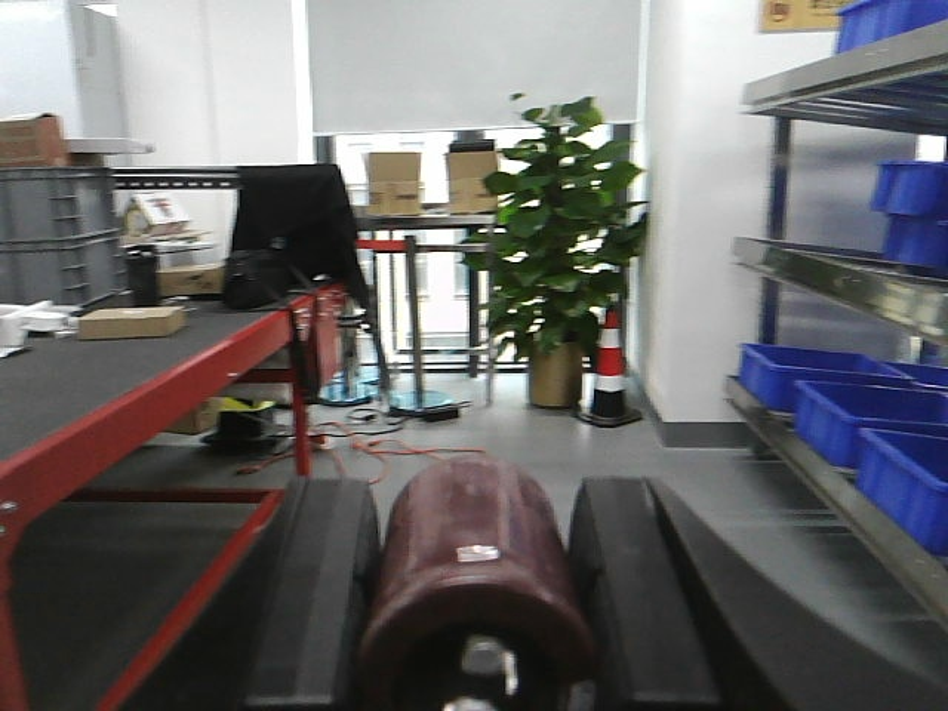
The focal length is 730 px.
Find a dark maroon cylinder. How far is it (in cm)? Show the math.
Location: (474, 579)
Endpoints: (376, 583), (572, 583)
Apparent size = 572 - 376 = 196 px
True size ≈ 2.5 cm
Distance = focal length × true size / apparent size = 730 × 2.5 / 196 = 9.3 cm
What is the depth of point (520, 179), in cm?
317.1
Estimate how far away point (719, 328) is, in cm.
274.3
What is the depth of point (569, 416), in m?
3.23
